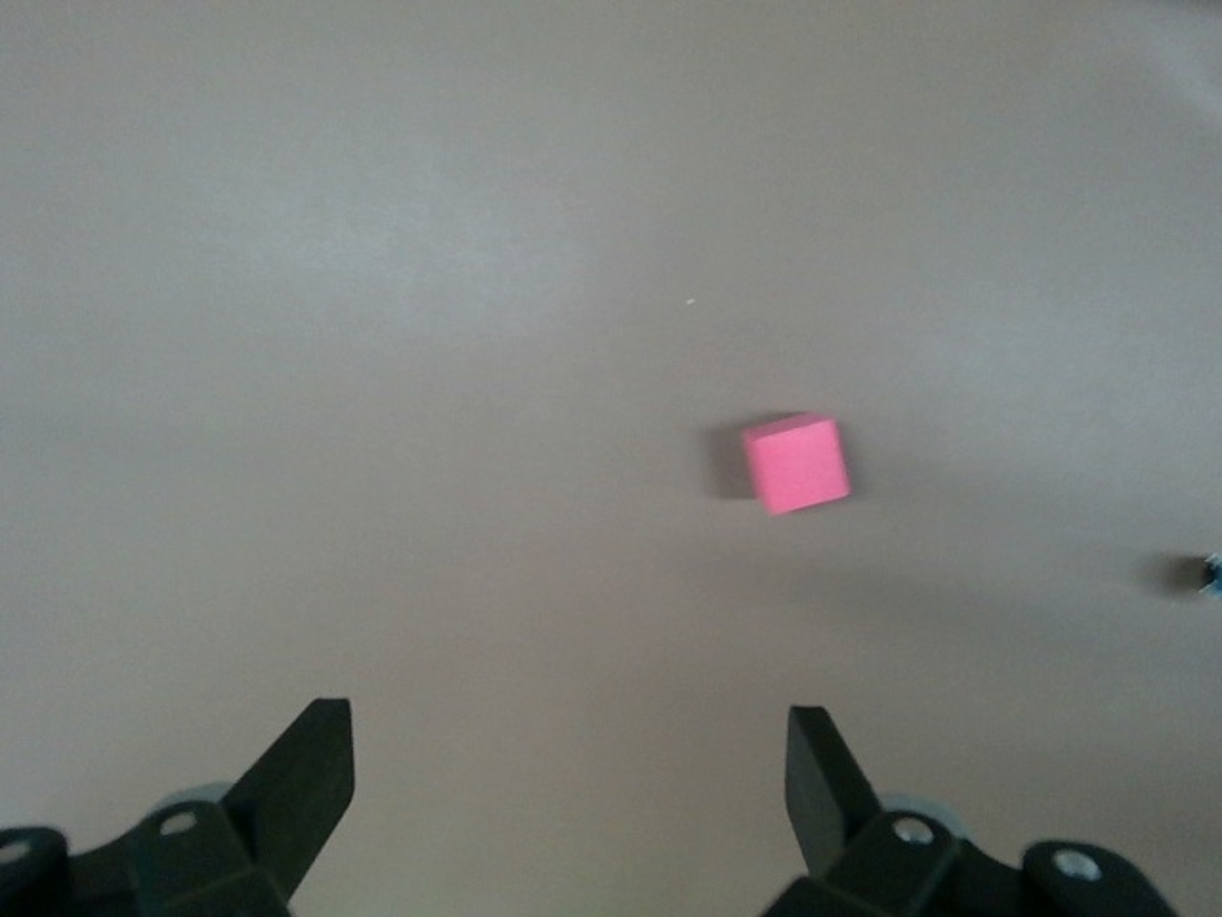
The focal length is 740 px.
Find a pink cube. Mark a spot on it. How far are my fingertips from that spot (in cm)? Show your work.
Where the fingertips would meet: pixel (570, 746), depth ≈ 16.4 cm
Pink cube: pixel (795, 459), depth ≈ 54.9 cm
Forward = object depth − fingertip depth = 54.9 − 16.4 = 38.5 cm
Right of the fingertips ≈ 14.2 cm
Down from the fingertips ≈ -6.8 cm
Distance = √(forward² + right² + down²) = √(38.5² + 14.2² + (-6.8)²) = 41.6 cm
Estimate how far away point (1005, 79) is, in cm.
55.4
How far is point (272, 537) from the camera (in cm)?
62.8
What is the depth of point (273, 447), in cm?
61.6
